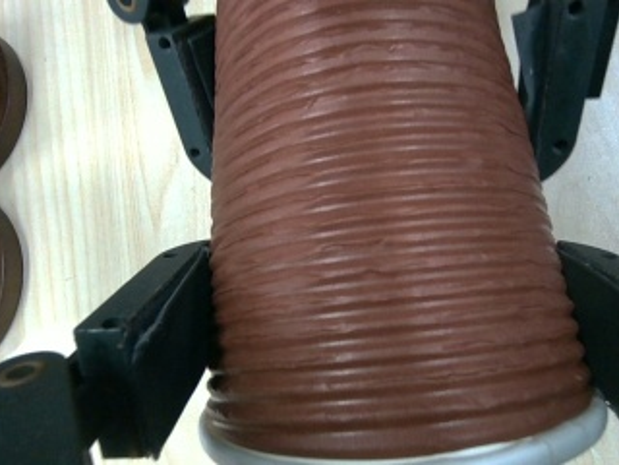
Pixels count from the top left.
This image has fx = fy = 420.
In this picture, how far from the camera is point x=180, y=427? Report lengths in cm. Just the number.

20.5

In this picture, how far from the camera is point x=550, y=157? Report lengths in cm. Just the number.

8.7

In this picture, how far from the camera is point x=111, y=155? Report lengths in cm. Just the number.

23.7

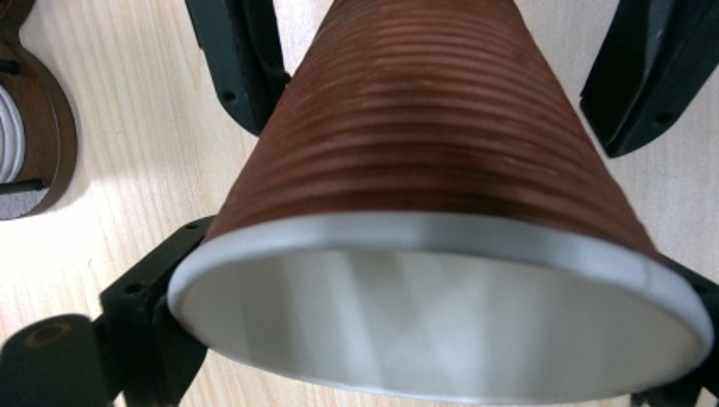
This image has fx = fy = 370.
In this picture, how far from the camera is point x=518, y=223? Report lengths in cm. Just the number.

3.8

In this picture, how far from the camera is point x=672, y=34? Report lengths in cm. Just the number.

6.5

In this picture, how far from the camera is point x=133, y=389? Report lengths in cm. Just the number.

6.5

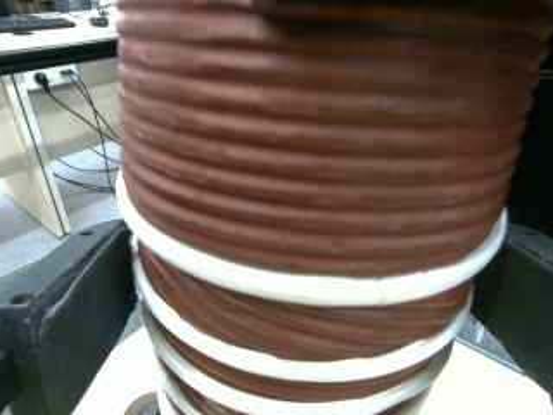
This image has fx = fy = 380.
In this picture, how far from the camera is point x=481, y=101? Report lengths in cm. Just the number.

4.9

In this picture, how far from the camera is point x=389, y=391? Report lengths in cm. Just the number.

6.8

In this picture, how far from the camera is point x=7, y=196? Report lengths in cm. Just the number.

164.4

